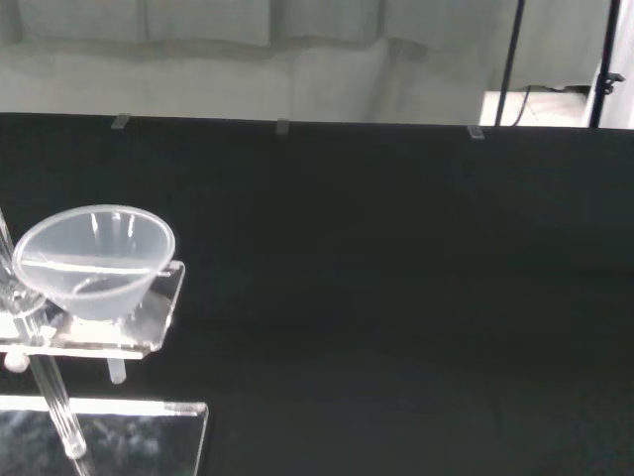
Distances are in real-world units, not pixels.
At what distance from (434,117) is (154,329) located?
3.698ft

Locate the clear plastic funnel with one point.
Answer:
(93,261)

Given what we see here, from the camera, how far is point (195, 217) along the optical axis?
2.466 feet

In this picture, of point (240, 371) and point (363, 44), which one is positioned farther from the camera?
point (363, 44)

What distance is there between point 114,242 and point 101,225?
1.3cm

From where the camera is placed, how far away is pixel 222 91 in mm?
1266

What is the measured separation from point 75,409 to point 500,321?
41.5 cm

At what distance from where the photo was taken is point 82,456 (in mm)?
492

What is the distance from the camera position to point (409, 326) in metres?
0.619

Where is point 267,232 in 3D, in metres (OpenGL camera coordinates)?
(-0.063, 0.008, -0.733)

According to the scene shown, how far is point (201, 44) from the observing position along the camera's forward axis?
1.203 meters

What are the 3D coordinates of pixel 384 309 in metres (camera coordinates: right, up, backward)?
(0.069, -0.075, -0.637)

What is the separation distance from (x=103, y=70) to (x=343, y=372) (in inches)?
35.40

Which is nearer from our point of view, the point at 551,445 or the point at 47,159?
the point at 551,445

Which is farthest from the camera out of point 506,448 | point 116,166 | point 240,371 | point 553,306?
point 116,166

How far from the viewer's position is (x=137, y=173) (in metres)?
0.828

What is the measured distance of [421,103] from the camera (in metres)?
1.354

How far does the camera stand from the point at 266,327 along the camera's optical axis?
61.1cm
